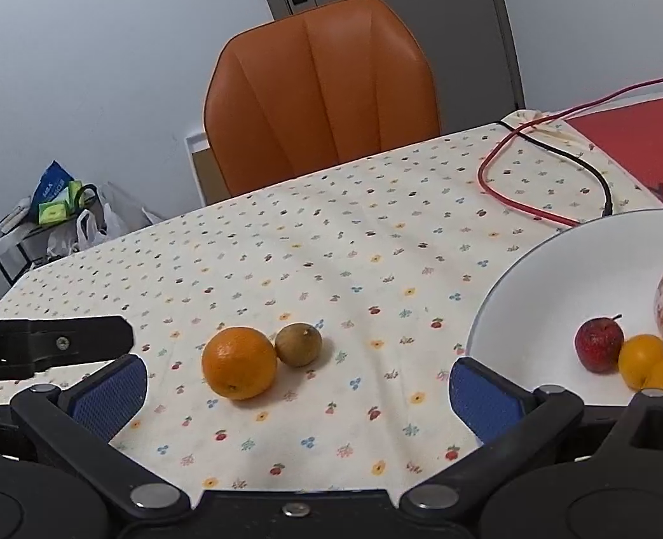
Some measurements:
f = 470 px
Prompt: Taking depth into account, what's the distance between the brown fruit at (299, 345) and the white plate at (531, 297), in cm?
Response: About 13.1 centimeters.

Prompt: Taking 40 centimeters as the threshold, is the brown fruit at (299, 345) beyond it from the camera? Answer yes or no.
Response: No.

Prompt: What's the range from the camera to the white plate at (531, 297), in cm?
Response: About 22.8 centimeters.

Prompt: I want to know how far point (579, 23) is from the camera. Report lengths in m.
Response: About 1.099 meters.

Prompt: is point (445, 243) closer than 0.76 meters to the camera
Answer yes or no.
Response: Yes.

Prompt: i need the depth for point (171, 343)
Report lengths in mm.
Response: About 341 millimeters.

